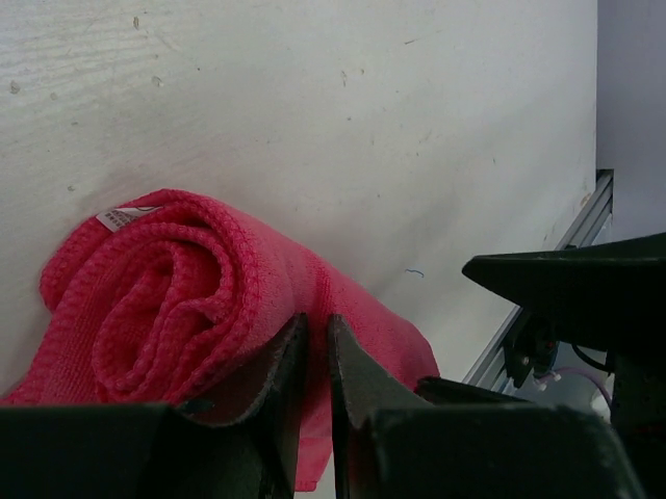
Input: depth from camera for the spot at column 25, row 205
Output: approximately 12.1 centimeters
Input: At what distance from the camera does the spot at column 595, row 340 appear?
Output: approximately 18.3 centimeters
Input: Is the spot at column 216, row 204 at less than 20 centimeters from the camera? Yes or no?
Output: yes
